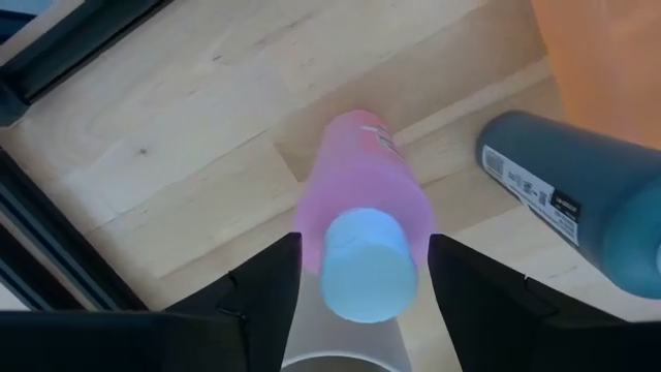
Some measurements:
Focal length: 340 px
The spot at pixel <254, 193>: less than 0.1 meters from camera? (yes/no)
No
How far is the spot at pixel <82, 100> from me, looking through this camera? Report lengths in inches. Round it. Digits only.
9
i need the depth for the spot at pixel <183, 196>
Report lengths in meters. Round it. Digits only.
0.26
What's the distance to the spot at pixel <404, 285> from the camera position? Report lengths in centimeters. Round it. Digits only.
9
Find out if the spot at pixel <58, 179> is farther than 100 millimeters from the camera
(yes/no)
Yes
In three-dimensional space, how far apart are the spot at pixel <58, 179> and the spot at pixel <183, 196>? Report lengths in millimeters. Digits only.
101
